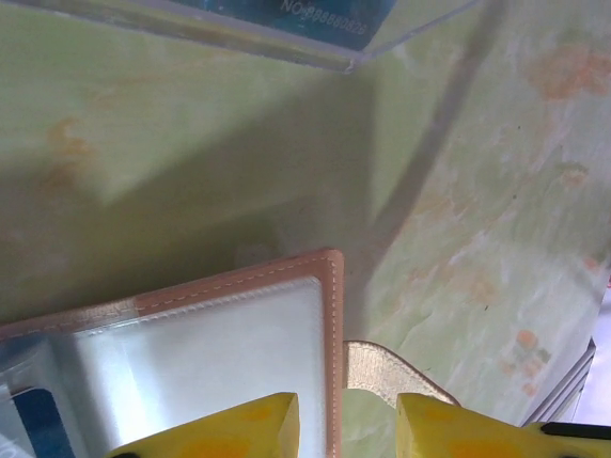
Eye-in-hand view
Robot, how far up or down in your own frame do you need to shift to line up with the blue credit card at x=347, y=24?
A. 2.8 inches up B. 2.8 inches down

A

How far from the tips of my gripper is the strap?
A. 4.1 inches B. 2.3 inches

B

How far past the fingertips, in the pointing direction, is the blue credit card at x=347, y=24?
A. 8.5 inches B. 2.2 inches C. 4.3 inches D. 1.1 inches

B

